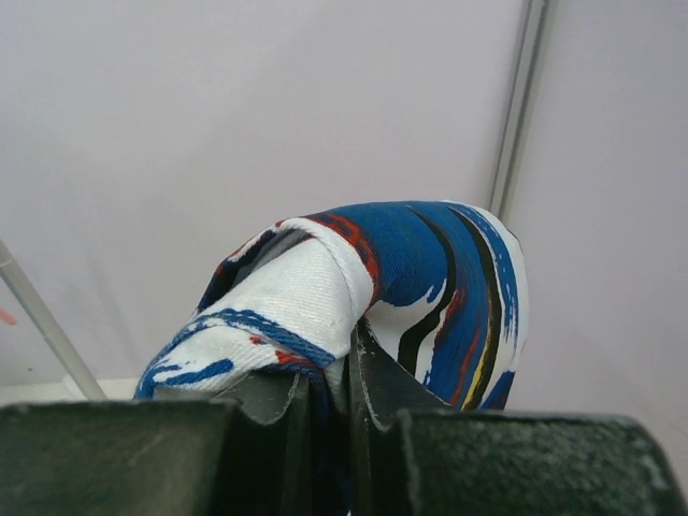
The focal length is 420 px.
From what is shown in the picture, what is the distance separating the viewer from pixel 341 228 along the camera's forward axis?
0.404ft

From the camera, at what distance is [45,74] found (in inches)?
21.74

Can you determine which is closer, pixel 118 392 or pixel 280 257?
pixel 280 257

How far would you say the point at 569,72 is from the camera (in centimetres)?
52.5

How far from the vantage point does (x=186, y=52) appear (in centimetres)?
55.6

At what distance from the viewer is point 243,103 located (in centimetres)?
59.7

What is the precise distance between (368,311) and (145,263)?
2.202ft

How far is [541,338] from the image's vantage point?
2.005 ft

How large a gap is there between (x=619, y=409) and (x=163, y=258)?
0.677 meters

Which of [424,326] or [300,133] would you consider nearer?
[424,326]

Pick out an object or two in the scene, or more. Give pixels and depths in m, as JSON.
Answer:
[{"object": "cloth", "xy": [409, 270], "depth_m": 0.137}]

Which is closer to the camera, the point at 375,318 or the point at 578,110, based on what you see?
the point at 375,318

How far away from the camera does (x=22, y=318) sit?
73.9cm

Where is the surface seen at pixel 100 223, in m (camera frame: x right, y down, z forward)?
(-0.387, -0.061, 0.664)

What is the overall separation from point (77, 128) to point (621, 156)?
0.693 meters

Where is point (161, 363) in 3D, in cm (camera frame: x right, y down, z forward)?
(-4.3, 2.4, 9.9)

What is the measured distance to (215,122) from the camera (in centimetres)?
60.6

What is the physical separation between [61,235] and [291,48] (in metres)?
0.466
